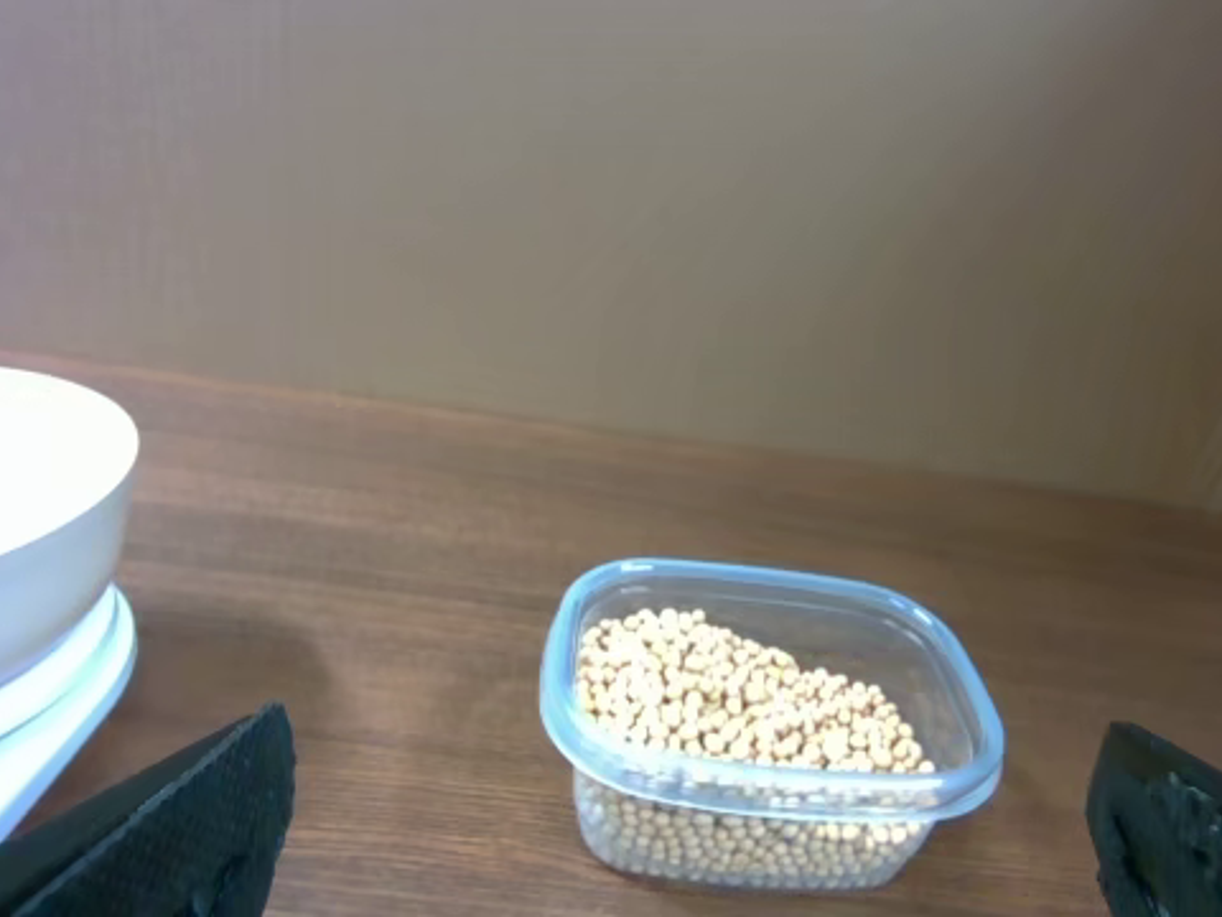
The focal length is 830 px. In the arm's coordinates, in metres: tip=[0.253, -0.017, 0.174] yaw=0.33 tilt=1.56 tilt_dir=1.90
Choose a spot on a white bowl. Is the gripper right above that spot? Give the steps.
White bowl: at (8, 441)
Where the gripper would land: below the picture
Offset right in the picture ~ -0.260 m
Offset up in the picture ~ 0.224 m
Picture right, in the arm's axes = (cos(yaw), sin(yaw)) = (cos(0.33), sin(0.33)) = (0.946, 0.324)
Picture up, in the arm's axes = (-sin(yaw), cos(yaw)) = (-0.324, 0.946)
Move = offset right * picture right + offset up * picture up = -0.260 * (0.946, 0.324) + 0.224 * (-0.324, 0.946) = (-0.319, 0.128) m
Goal = tip + move = (0.253, -0.017) + (-0.319, 0.128) = (-0.066, 0.111) m
Length of the move = sqrt((-0.319)**2 + 0.128**2) = 0.344 m
Lined up (within 0.02 m)? 0.344 >= 0.02, so no
